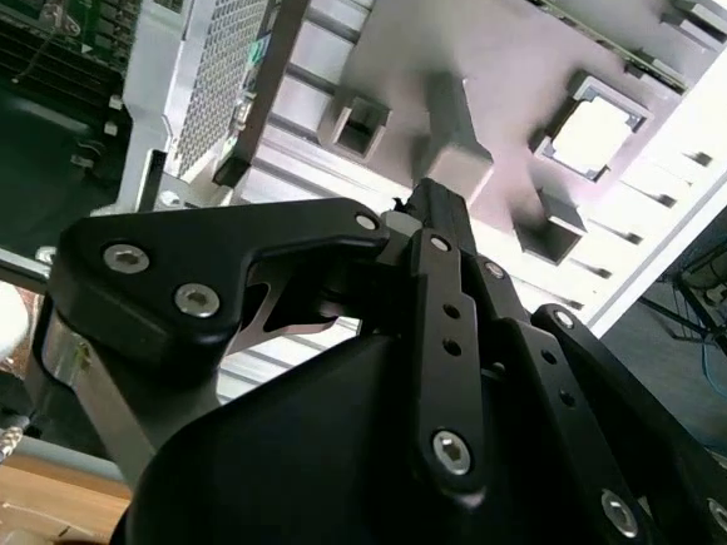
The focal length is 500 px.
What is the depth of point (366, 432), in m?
0.069
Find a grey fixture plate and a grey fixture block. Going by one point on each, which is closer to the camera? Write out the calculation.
Grey fixture plate: at (439, 21), depth ≈ 32.5 cm
Grey fixture block: at (549, 243), depth ≈ 39.1 cm
Comparison: 32.5 < 39.1
Closer: grey fixture plate
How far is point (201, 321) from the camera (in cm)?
7.0
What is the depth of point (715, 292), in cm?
139.4
